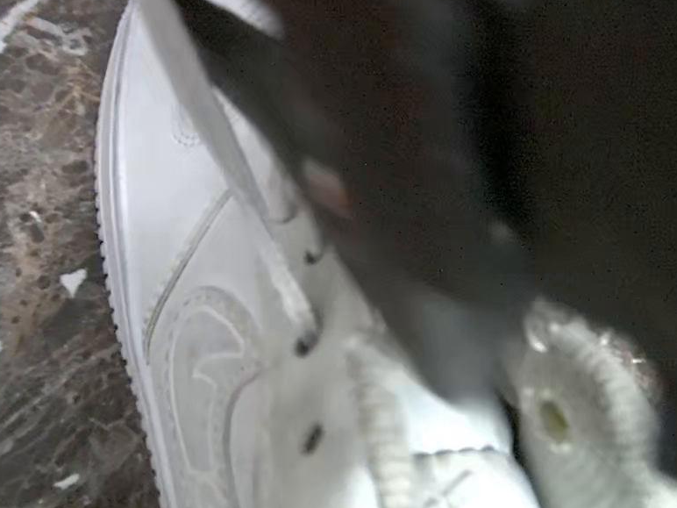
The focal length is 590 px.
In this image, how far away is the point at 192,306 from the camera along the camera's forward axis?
0.419 feet

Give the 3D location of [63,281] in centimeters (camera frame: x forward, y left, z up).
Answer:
(16.4, 8.1, -0.7)

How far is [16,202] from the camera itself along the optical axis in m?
0.165

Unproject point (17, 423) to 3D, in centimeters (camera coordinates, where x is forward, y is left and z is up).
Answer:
(15.1, 8.6, -4.2)

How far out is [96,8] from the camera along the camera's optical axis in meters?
0.191

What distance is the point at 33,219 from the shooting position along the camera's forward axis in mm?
165

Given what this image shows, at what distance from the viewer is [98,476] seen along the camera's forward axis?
0.509 feet

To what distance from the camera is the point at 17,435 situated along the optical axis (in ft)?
0.491

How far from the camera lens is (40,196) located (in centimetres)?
16.8

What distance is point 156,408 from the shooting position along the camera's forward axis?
153mm

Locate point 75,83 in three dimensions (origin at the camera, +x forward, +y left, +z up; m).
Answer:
(0.181, 0.086, 0.052)

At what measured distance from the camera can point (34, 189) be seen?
0.168 m
